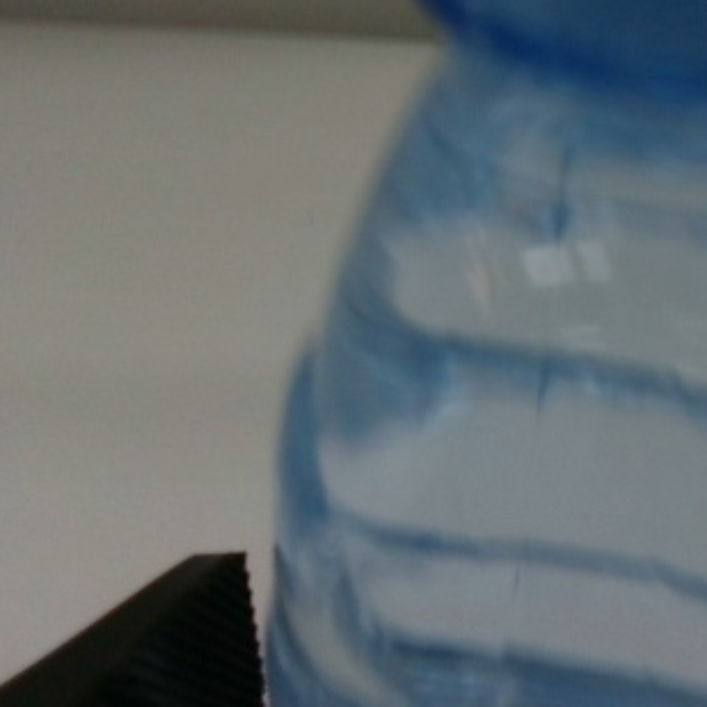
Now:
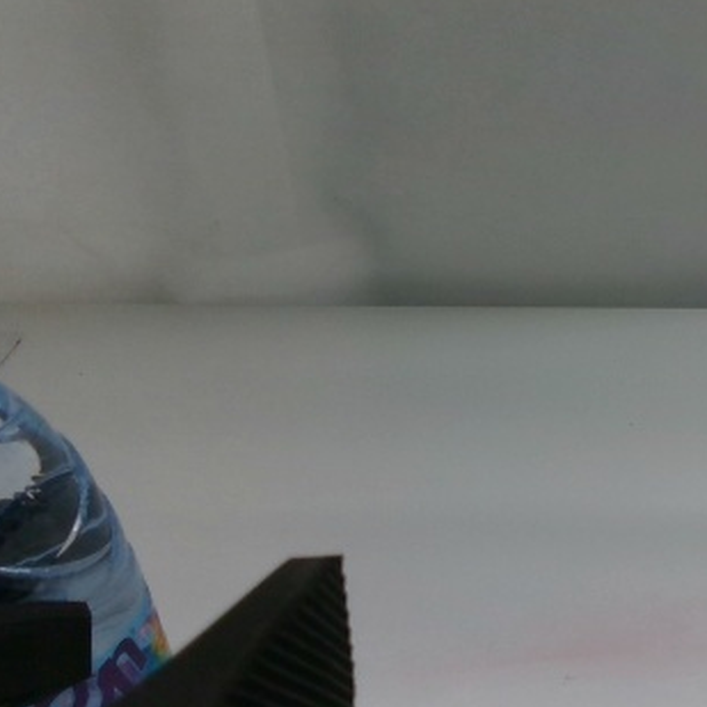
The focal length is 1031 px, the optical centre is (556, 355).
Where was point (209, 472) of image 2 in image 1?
out of view
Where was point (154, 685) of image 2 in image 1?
on the gripper
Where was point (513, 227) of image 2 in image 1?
out of view
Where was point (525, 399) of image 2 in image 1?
[140, 172]
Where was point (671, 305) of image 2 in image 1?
[386, 42]
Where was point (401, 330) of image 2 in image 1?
out of view
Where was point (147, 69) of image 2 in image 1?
out of view
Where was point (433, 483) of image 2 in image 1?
out of view
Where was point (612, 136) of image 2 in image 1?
out of view
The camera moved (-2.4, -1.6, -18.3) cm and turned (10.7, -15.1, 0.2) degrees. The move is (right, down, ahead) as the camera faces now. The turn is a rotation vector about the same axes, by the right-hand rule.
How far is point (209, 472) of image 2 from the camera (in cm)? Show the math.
Match in image 1: out of view, so can't triangulate
Depth ~ 49.5 cm
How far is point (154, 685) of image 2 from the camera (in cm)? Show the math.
Match in image 1: it moves with the camera, so can't triangulate
Depth ~ 8.8 cm
